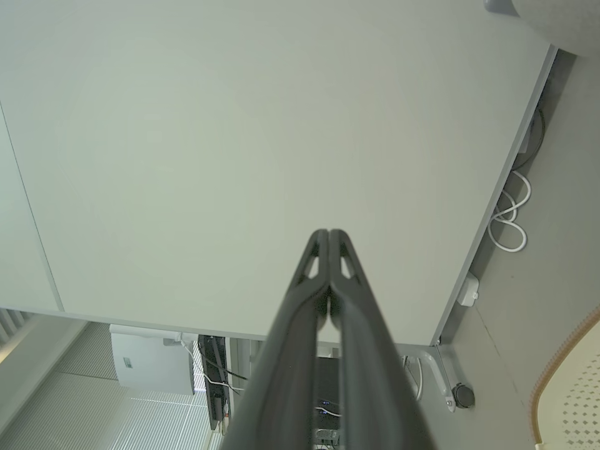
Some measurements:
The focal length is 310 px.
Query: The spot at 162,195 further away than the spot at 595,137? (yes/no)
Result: yes
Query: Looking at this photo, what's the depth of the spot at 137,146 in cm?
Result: roughly 73.2 cm
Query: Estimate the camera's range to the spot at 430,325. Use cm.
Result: roughly 94.3 cm
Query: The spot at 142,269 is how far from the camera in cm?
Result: roughly 90.8 cm
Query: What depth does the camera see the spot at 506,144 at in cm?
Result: roughly 65.4 cm
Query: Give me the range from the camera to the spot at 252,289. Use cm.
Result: roughly 91.6 cm
